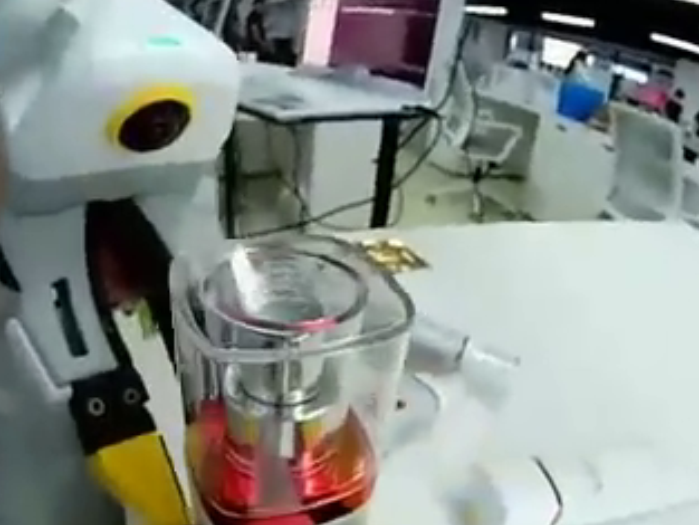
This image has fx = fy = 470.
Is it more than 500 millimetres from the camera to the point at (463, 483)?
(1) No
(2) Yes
(1) No
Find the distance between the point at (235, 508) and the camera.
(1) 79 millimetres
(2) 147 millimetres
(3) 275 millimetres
(1) 79 millimetres
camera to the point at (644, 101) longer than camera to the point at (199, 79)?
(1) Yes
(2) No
(1) Yes
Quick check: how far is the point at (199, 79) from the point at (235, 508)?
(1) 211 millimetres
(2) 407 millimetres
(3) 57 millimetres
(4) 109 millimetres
(4) 109 millimetres
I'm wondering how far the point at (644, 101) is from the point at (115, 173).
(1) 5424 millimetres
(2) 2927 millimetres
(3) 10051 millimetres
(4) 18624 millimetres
(1) 5424 millimetres
